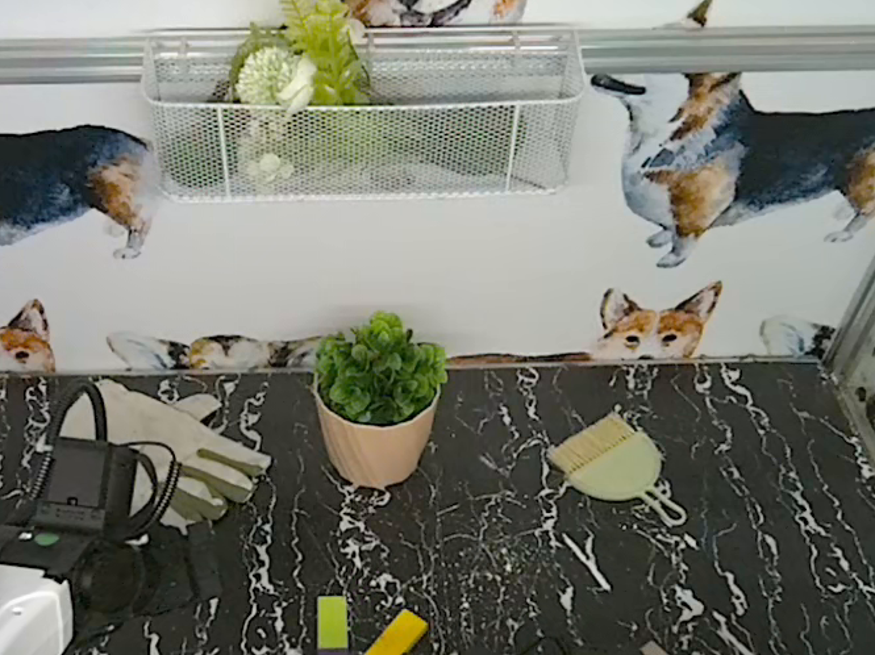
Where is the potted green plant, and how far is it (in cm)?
(378, 387), 103.6 cm
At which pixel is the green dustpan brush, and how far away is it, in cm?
(617, 460), 114.5 cm
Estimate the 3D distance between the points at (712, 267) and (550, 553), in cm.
40.6
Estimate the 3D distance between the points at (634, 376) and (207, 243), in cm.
55.5
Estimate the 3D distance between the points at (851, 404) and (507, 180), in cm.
64.1
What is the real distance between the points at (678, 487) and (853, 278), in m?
0.350
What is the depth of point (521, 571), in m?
1.054
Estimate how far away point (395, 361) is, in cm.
103.3
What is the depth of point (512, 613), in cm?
102.0
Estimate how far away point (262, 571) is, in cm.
105.5
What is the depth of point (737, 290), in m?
1.204
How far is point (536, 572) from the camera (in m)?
1.052
